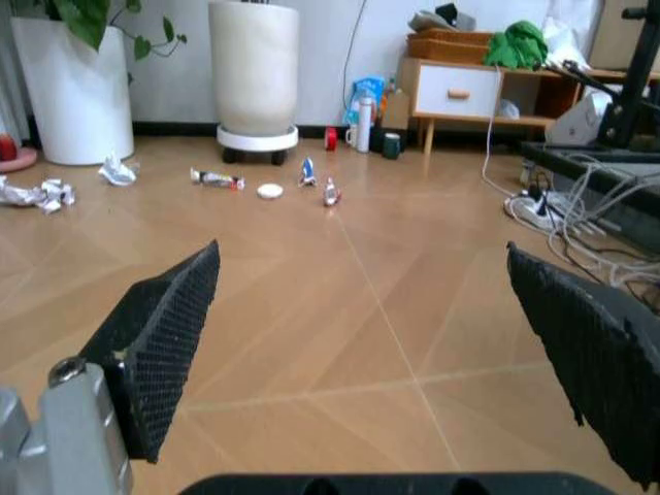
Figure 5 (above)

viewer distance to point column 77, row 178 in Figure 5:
1.24 meters
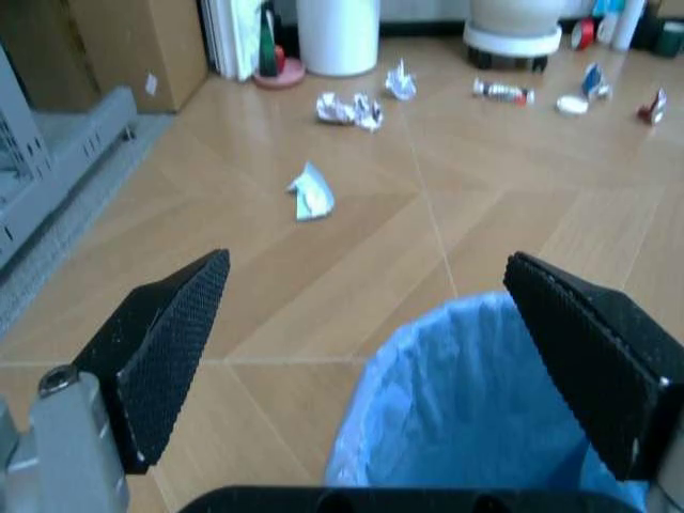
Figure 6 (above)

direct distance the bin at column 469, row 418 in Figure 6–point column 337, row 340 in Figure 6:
0.27 meters
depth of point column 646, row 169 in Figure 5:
1.39 meters
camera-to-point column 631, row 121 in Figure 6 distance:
1.06 meters
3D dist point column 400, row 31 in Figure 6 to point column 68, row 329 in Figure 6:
1.71 meters
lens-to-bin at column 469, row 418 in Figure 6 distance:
0.31 meters
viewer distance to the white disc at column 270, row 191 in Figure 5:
1.21 meters
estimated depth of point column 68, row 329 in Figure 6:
0.58 meters
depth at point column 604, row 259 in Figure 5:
0.98 meters
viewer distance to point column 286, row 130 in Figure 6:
1.06 meters
